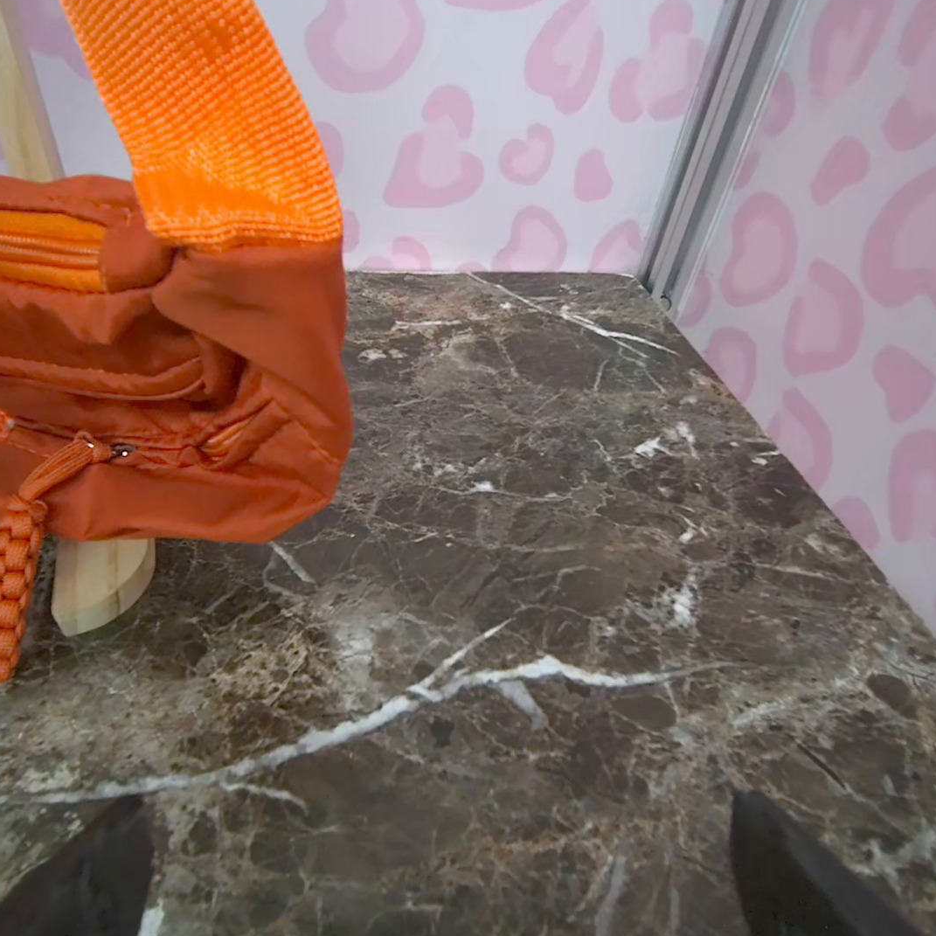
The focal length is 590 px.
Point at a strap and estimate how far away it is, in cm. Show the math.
Pixel: (206, 107)
Edge pixels: (111, 115), (276, 48)
Size in pixels = √((276 − 111)² + (115 − 48)²) = 178 px
Physical size ≈ 3.1 cm
Distance from the camera = focal length × physical size / size in pixels = 590 × 3.1 / 178 = 10.3 cm
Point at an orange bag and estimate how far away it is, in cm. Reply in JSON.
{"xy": [60, 358], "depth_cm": 16.7}
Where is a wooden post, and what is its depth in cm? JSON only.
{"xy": [101, 580], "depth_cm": 20.4}
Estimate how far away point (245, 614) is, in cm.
21.5
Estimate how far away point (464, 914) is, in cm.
15.9
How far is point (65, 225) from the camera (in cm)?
14.0
